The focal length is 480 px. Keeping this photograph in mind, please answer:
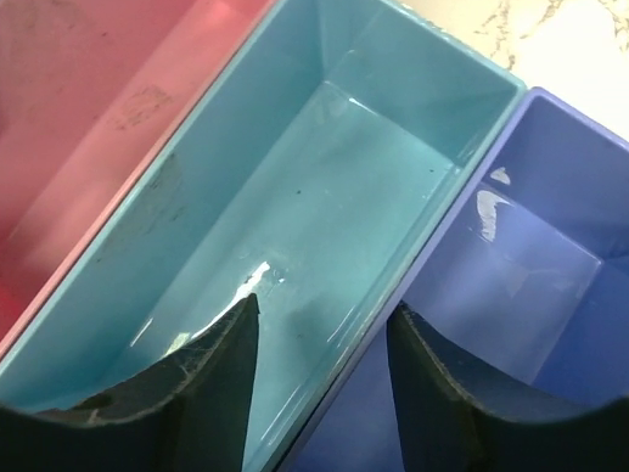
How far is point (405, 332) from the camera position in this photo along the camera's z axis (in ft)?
0.371

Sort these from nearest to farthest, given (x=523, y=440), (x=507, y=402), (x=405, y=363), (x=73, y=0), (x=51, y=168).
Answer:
(x=523, y=440) < (x=507, y=402) < (x=405, y=363) < (x=73, y=0) < (x=51, y=168)

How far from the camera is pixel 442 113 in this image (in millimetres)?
174

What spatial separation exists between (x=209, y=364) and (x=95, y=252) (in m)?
0.057

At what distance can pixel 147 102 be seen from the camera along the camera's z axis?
21.3cm

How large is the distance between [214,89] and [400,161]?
0.304ft

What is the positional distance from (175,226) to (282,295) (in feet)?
0.176

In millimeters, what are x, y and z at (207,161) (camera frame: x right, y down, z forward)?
(-35, -25, 159)

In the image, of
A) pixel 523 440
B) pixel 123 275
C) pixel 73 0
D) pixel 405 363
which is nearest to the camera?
pixel 523 440

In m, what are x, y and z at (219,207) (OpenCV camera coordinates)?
(-0.038, -0.012, 0.195)

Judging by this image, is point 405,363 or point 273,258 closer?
point 405,363

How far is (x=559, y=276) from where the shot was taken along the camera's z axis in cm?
19.0

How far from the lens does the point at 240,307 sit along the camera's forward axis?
134 mm

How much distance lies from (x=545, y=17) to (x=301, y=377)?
0.191m

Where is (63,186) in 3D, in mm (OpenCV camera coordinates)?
(-108, -21, 208)

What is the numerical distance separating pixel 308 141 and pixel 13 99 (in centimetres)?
11.1

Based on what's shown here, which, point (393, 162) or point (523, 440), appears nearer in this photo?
point (523, 440)

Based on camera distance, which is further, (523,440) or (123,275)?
(123,275)

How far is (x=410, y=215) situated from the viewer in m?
0.198

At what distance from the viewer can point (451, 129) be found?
7.02 inches

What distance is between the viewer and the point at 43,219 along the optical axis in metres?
0.206

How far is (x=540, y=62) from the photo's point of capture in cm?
20.7

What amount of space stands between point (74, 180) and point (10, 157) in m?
0.030
